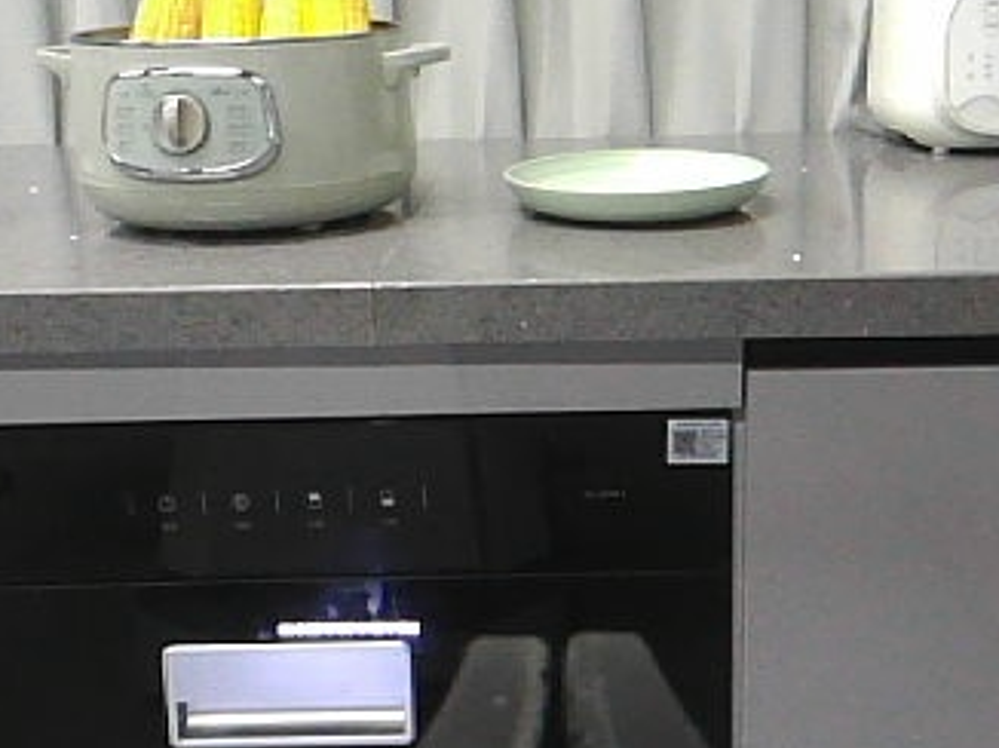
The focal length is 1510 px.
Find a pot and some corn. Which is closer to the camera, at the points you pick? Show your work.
Pot: pixel (188, 133), depth ≈ 99.4 cm
Corn: pixel (170, 4), depth ≈ 114.1 cm
Depths: 99.4 < 114.1
Closer: pot
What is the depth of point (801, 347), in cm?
93.2
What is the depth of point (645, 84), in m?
1.509
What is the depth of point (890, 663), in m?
0.994
